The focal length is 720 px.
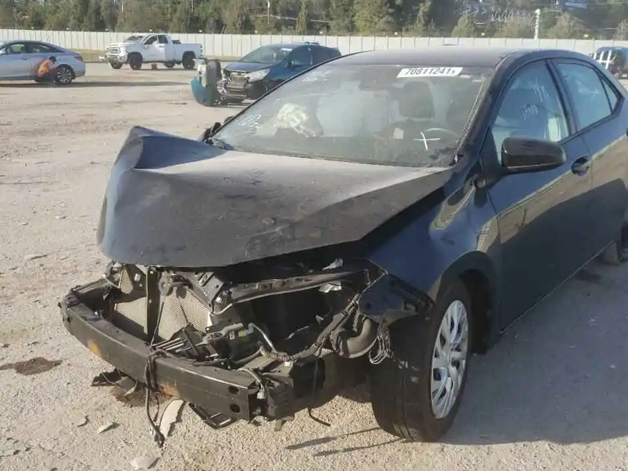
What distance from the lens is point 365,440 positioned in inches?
133

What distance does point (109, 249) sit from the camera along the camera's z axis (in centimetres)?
319

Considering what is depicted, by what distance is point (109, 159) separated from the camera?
10.7 m

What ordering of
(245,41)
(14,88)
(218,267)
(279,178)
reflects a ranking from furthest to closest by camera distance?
1. (245,41)
2. (14,88)
3. (279,178)
4. (218,267)

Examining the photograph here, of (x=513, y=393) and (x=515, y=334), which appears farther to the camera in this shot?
(x=515, y=334)

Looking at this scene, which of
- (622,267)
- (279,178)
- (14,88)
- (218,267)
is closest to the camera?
(218,267)

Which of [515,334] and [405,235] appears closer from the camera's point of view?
[405,235]

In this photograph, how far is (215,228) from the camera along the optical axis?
117 inches

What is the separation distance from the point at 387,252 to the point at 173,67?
128 feet

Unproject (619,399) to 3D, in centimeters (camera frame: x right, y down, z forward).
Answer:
(160, 86, 368)

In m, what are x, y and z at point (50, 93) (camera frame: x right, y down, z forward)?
(-8.14, -4.42, 22.70)

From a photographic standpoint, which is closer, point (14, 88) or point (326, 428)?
point (326, 428)

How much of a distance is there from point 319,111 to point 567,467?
2405 mm

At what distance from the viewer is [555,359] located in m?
4.14

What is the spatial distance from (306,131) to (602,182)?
212cm

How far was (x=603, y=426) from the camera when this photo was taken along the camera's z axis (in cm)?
343

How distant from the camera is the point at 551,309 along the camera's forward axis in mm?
4938

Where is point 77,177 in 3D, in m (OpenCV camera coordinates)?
(-3.04, -0.75, 9.40)

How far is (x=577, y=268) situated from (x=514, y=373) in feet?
3.55

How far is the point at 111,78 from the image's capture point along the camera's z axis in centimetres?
3033

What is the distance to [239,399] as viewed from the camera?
8.79 feet

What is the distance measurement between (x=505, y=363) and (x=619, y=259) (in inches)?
92.6

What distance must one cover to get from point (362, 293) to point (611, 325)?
8.68 feet
